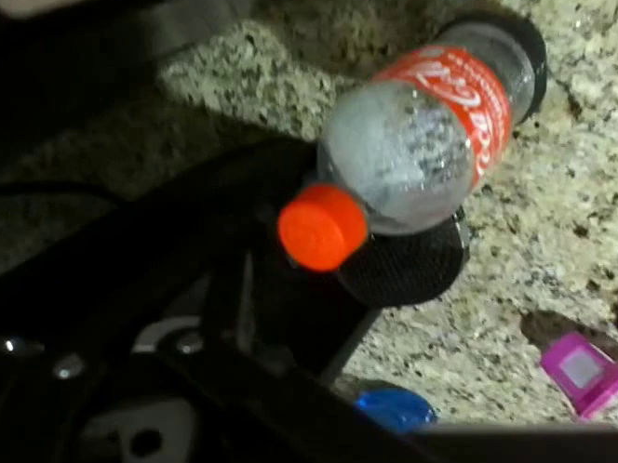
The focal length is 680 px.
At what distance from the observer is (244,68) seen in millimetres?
524

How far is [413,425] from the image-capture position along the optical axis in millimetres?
588

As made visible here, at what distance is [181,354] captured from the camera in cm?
11.2

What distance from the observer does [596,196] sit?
42.9cm

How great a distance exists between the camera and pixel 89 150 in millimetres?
676

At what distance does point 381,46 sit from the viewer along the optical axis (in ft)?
1.48

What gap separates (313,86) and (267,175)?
0.07m

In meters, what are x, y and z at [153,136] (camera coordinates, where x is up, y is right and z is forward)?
(0.088, -0.142, 0.622)

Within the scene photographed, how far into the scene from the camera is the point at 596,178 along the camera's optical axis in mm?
424

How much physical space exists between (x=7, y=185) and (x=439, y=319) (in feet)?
1.26

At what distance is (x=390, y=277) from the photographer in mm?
506

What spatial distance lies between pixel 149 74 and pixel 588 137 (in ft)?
1.19

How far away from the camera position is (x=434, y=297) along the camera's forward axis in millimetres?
493

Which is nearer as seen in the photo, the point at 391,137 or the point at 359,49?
the point at 391,137

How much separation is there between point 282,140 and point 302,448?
1.533ft

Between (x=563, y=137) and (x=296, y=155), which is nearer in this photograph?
(x=563, y=137)

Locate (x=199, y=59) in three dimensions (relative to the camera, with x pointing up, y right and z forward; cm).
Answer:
(13.8, -8.7, 54.2)

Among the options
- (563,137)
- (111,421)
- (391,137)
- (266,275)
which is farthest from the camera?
(266,275)

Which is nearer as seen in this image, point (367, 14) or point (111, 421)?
point (111, 421)

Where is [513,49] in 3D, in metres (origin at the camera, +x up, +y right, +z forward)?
(0.100, 0.112, 0.371)

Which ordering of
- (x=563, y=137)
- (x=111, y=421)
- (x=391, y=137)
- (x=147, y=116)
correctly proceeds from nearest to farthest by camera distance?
(x=111, y=421), (x=391, y=137), (x=563, y=137), (x=147, y=116)

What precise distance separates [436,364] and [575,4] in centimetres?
31.2

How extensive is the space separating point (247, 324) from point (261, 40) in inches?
15.82
